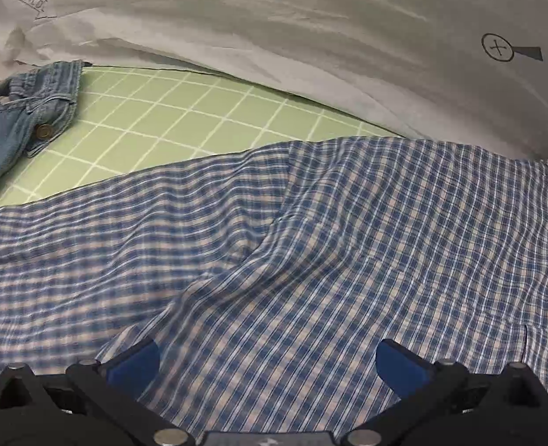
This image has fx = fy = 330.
Operator: The green grid mat located at (179,111) vs pixel (341,348): is the first one farther from the camera?
Robot: yes
Operator: Pixel (108,7) vs the white garment located at (311,23): is the first one farther from the camera?
Robot: yes
Operator: Pixel (327,70) vs pixel (195,254): is the first one farther from the camera?
Robot: yes
Operator: Pixel (180,143) vs pixel (250,336): is the first one farther from the camera?
Robot: yes
